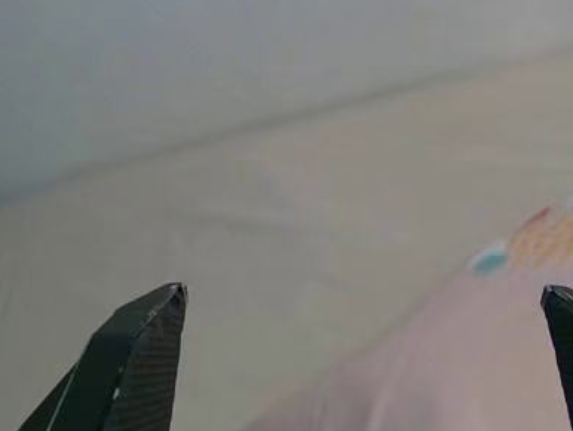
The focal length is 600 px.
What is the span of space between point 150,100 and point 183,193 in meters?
0.159

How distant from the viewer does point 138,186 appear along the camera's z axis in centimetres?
90.7

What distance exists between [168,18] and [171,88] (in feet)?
0.326

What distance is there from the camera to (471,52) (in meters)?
0.894

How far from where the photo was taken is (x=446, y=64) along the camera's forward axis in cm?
90.2

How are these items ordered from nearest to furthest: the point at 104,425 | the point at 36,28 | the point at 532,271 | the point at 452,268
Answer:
the point at 104,425 < the point at 532,271 < the point at 452,268 < the point at 36,28

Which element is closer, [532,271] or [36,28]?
[532,271]

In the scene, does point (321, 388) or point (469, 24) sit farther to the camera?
point (469, 24)

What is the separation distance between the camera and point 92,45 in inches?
34.35

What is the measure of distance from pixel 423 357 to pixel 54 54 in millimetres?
739

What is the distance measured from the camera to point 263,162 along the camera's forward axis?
867mm

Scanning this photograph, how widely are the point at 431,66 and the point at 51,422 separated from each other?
0.901m

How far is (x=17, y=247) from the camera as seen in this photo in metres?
0.884

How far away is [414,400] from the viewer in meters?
0.324

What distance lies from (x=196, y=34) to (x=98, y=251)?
13.12 inches

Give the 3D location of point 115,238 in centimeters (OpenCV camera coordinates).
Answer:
(-23.3, 3.1, 83.3)

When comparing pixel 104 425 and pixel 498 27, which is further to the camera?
pixel 498 27

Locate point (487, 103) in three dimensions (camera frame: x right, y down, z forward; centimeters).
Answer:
(28.6, -15.9, 84.0)

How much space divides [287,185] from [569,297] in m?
0.717

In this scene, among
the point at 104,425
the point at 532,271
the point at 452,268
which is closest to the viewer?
the point at 104,425

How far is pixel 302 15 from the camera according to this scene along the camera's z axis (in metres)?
0.858

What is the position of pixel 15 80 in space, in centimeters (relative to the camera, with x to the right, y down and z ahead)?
(-39.2, -19.5, 89.5)

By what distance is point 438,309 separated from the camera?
1.275 feet
